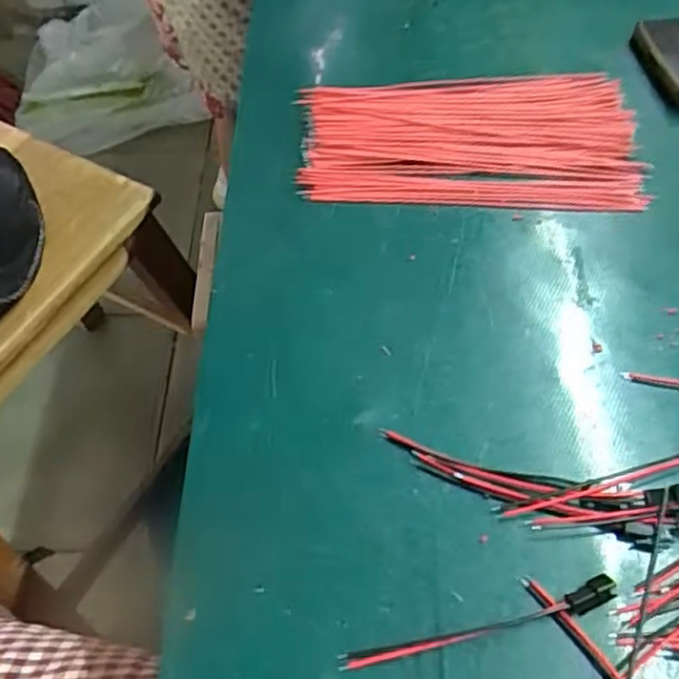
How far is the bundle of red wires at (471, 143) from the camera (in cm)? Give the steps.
Edges: (300, 167), (647, 167)
Real size ~ 19.1 cm
Size in the image = 647 - 300 = 347 px
Focal length ~ 710 px
Depth = focal length * real size / size in the image = 710 * 19.1 / 347 = 39.1 cm
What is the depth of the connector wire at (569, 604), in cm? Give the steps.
Edges: (339, 671), (616, 585)
Real size ~ 10.5 cm
Size in the image = sqrt((616 - 339)**2 + (671 - 585)**2) = 290 px
Depth = focal length * real size / size in the image = 710 * 10.5 / 290 = 25.7 cm
